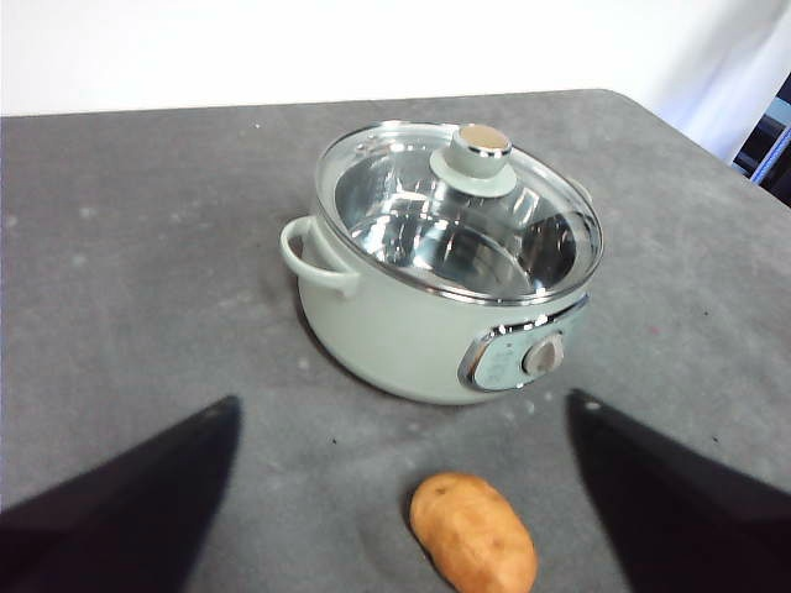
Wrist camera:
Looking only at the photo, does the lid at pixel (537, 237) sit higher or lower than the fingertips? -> Higher.
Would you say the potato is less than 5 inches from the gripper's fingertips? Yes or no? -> No.
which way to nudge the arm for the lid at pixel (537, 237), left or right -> Right.
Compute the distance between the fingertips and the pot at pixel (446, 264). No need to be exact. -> Approximately 17 inches.
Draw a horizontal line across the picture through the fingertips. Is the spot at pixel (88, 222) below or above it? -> Above.
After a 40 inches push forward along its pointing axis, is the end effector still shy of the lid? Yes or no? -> No.
